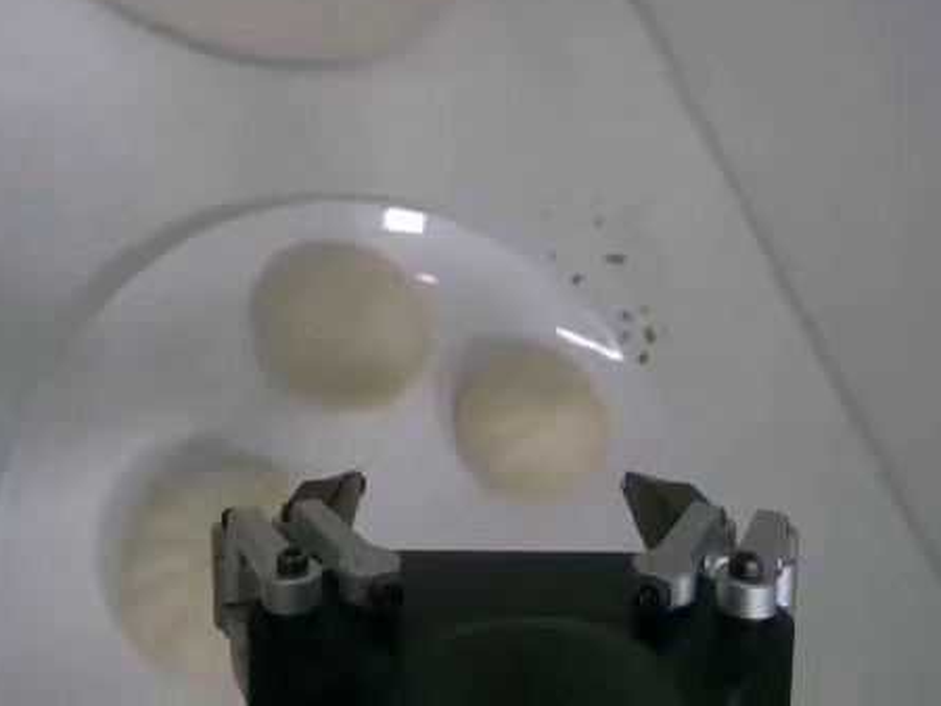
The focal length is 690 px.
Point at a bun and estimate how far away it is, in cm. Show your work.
Position in the image: (530, 416)
Edge pixels: (474, 362), (581, 483)
Apparent span = √((581 − 474)² + (483 − 362)²) = 162 px
Real span ≈ 8.7 cm
Depth = focal length × real span / apparent span = 690 × 8.7 / 162 = 37.1 cm
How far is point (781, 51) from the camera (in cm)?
49.8
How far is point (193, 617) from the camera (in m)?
0.270
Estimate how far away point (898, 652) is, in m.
0.418
